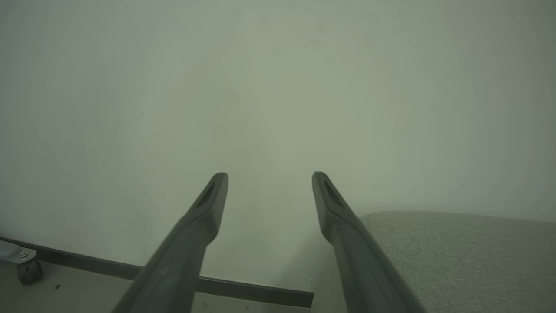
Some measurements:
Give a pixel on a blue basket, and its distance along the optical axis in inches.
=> No blue basket in view, so I can't say.
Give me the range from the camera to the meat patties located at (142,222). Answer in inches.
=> I can't find the meat patties in this picture.
